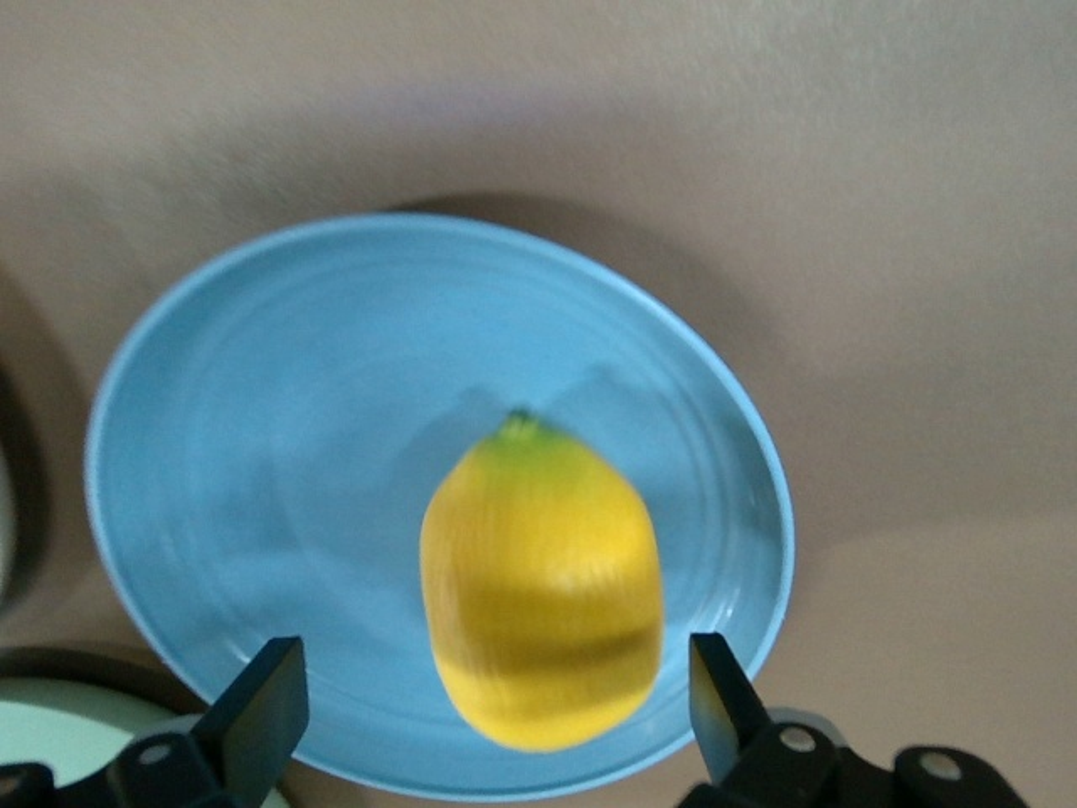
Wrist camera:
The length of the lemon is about 8.7 cm.
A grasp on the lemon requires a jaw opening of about 5.5 cm.
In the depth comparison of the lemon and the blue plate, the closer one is the lemon.
